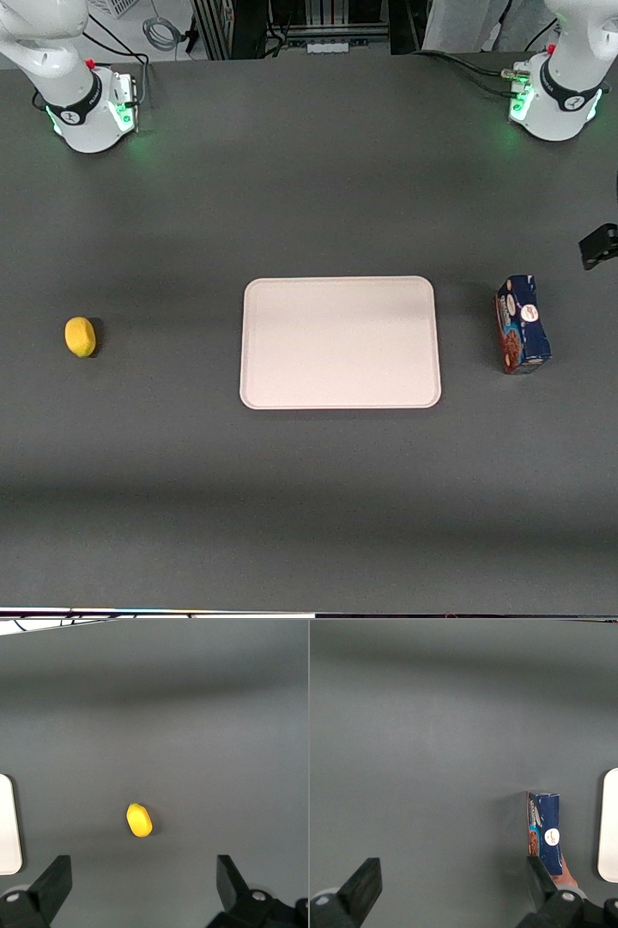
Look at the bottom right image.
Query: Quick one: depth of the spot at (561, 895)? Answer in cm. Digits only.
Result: 10.1
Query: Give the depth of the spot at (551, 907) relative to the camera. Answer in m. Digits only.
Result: 0.095
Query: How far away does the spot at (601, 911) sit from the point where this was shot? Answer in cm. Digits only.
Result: 9.7
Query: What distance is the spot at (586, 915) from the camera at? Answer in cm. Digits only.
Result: 9.6
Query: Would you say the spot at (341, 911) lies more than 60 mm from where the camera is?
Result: yes
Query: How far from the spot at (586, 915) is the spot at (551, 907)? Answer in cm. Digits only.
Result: 1.5
